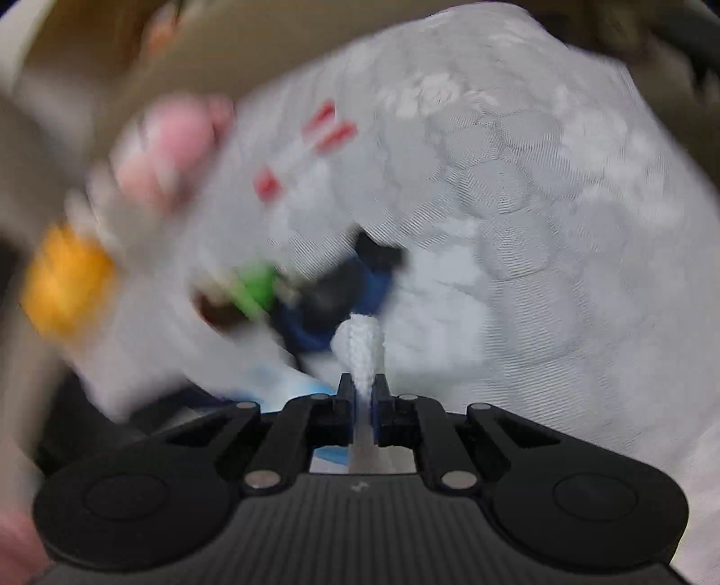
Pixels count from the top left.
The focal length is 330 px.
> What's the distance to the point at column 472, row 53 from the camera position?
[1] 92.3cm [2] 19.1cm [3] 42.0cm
3
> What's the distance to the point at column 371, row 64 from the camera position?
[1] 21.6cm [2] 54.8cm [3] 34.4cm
2
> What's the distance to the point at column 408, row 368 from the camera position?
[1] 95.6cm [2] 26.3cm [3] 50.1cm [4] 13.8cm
2
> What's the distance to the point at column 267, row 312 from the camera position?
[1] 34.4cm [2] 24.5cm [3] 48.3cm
1
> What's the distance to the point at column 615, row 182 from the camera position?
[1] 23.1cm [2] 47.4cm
1
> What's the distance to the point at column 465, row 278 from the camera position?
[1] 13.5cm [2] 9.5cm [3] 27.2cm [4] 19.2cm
3
